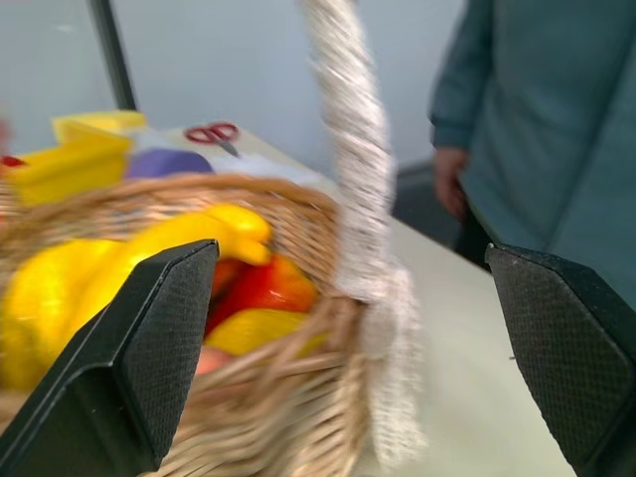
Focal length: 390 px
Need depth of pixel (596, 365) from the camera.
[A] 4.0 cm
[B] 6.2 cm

B

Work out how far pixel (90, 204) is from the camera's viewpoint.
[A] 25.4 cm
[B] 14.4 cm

A

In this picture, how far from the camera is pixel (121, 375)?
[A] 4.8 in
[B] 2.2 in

B

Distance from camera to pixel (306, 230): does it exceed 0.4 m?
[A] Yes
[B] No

B

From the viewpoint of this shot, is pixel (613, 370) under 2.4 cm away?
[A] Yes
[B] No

B

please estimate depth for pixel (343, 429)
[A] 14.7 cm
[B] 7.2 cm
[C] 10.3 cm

A

